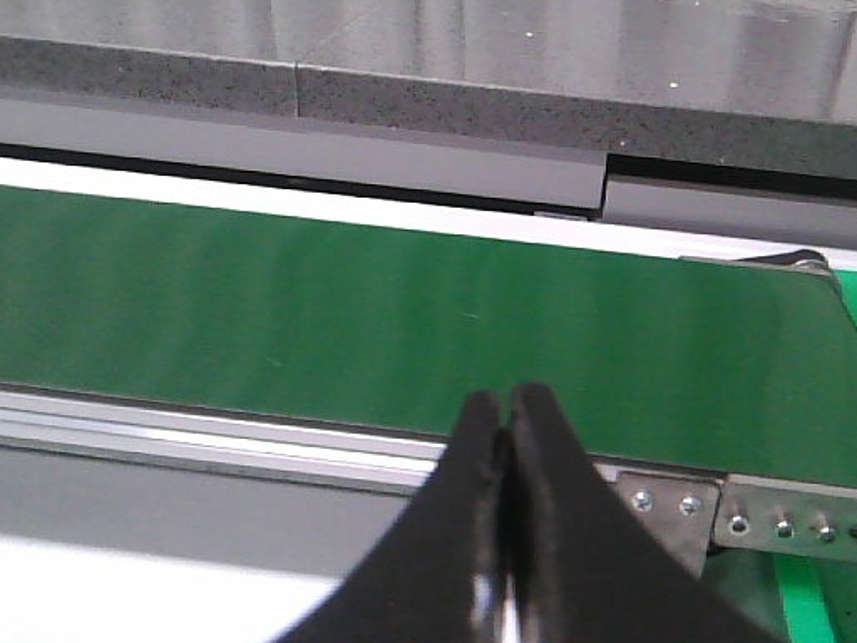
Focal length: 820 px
**Question:** to point at the metal bracket seen at (807, 523) how must the gripper move in left right and up down
Measure in inches.
**Answer:** 3.9 inches right, 4.7 inches down.

**Question:** In gripper-forward terms, how far away is the metal bracket seen at (807, 523) from the tips? Measure in inches.
**Answer:** ~4.9 inches.

